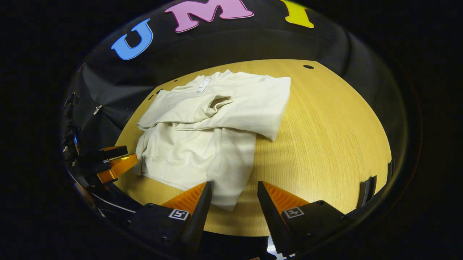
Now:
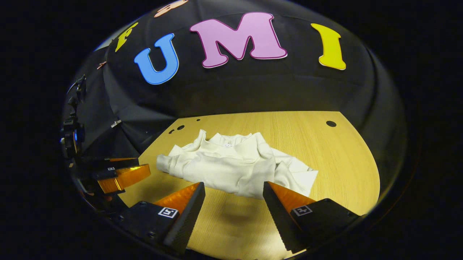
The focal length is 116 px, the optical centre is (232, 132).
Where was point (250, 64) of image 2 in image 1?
[220, 23]
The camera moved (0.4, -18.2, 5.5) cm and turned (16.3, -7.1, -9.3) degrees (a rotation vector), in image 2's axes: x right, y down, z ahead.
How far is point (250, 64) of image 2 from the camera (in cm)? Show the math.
Same point in image 1: (220, 23)
Lens distortion: too large to triangulate
Estimated depth ≈ 40.1 cm
